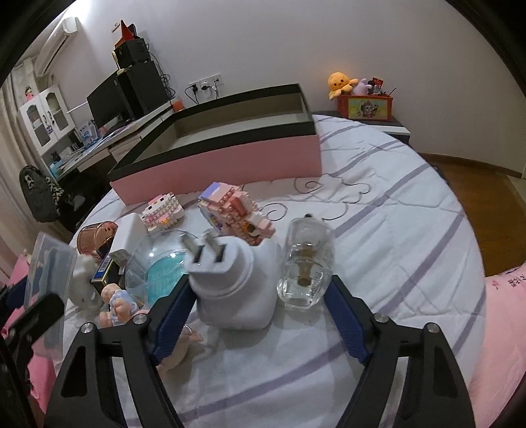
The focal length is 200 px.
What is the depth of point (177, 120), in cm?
36.1
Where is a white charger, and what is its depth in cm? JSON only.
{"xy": [128, 238], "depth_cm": 14.4}
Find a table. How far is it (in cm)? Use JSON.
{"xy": [394, 230], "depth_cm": 12.4}
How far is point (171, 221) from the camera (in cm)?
18.0
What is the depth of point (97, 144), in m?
1.095
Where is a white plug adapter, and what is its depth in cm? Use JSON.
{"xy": [237, 282], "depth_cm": 9.1}
